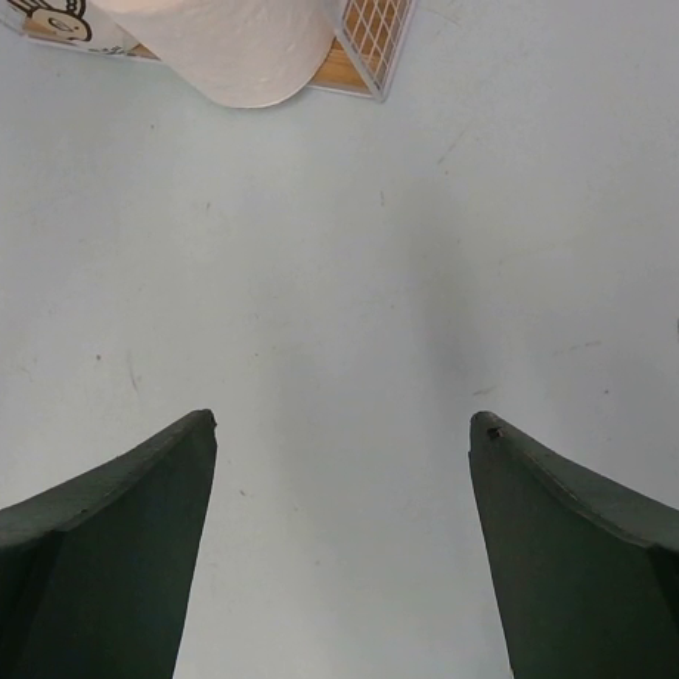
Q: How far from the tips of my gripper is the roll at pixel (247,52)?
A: It measures 0.24 m.
